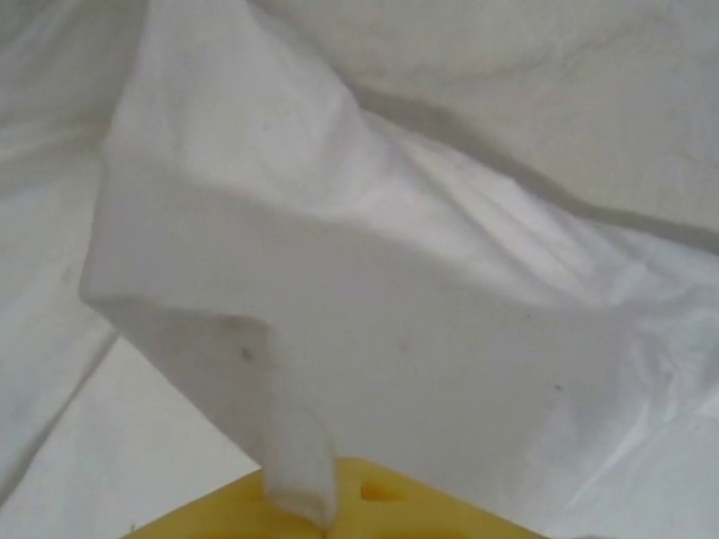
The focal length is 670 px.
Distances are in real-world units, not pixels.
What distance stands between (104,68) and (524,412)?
0.197m

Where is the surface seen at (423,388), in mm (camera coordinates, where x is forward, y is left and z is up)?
(248, -23, -44)

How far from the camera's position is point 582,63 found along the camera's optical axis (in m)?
0.278

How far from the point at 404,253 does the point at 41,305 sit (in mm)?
122

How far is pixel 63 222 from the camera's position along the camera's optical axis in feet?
0.615

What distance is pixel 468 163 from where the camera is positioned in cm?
24.9

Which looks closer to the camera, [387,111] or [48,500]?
[48,500]

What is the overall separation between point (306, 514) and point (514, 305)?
20.3 cm

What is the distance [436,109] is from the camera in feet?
0.804

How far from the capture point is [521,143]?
0.870ft

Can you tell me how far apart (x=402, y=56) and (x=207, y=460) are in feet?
0.503

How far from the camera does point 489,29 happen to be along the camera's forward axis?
0.832ft

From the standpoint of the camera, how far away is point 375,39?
9.09 inches

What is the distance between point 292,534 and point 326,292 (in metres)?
0.158

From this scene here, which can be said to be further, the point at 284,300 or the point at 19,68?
the point at 284,300

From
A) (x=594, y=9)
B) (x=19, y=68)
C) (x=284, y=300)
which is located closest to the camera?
(x=19, y=68)

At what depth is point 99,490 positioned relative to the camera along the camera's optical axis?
199mm

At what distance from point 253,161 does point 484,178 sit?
9.1cm

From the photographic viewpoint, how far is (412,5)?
0.778 ft

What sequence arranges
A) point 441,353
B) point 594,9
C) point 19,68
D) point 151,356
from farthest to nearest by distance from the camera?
point 594,9 → point 441,353 → point 151,356 → point 19,68

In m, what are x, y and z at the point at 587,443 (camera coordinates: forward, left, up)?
(0.279, -0.092, -0.071)

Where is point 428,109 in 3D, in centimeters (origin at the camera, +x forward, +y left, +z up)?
(24.3, -2.5, 5.9)

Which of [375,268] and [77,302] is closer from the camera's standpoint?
[77,302]
